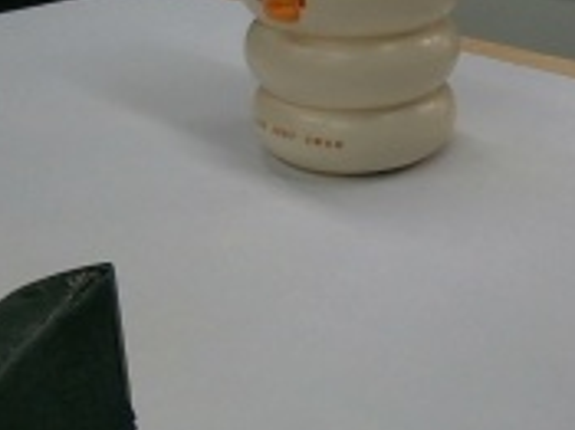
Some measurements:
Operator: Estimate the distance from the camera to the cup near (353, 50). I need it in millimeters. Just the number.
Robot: 309
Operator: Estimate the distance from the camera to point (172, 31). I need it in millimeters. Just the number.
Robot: 582
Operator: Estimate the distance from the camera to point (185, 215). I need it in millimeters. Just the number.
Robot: 320
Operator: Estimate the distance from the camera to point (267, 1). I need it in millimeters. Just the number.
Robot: 305
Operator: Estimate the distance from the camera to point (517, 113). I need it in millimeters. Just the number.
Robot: 400
